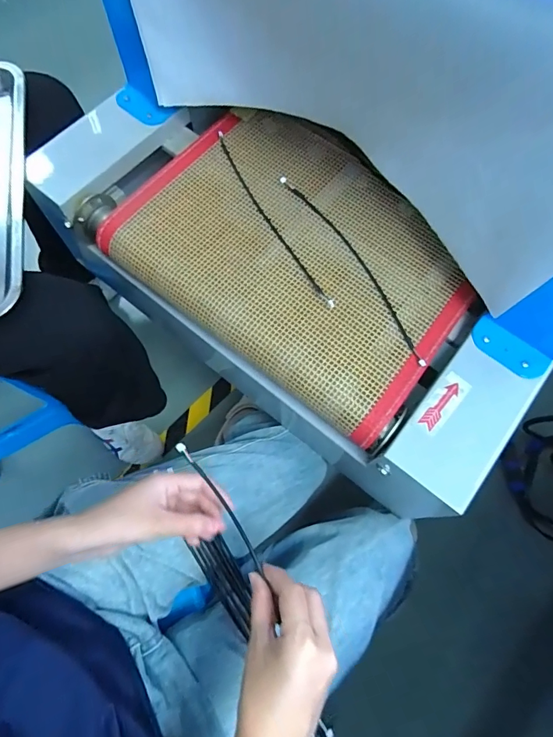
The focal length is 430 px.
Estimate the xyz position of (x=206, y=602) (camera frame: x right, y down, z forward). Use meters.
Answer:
(-0.083, 0.278, 0.507)

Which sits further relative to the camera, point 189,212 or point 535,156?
point 189,212

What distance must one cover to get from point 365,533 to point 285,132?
1.700ft

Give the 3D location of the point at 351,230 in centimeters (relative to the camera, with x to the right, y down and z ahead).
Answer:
(9.1, -16.6, 51.3)

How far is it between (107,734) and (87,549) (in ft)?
0.419

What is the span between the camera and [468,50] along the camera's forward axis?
0.305 metres

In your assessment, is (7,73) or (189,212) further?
(7,73)

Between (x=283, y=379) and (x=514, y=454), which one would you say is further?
(x=514, y=454)

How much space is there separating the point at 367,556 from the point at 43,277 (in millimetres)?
532

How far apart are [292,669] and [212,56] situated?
0.571m

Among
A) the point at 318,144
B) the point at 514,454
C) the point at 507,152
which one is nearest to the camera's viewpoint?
the point at 507,152

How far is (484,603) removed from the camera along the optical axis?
3.297 feet

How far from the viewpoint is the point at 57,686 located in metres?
0.315

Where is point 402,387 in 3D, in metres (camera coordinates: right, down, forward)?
(0.129, 0.019, 0.437)

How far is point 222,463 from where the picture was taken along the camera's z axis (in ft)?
1.731

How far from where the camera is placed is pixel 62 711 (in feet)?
1.004

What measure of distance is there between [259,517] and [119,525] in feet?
0.703

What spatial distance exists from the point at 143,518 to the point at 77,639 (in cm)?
10.7

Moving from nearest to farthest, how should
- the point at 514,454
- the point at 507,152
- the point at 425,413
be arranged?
the point at 507,152, the point at 425,413, the point at 514,454

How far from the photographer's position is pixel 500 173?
357 mm

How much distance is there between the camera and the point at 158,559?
44.5cm

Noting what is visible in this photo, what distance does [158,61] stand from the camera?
0.489m

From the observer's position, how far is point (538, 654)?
0.856 m
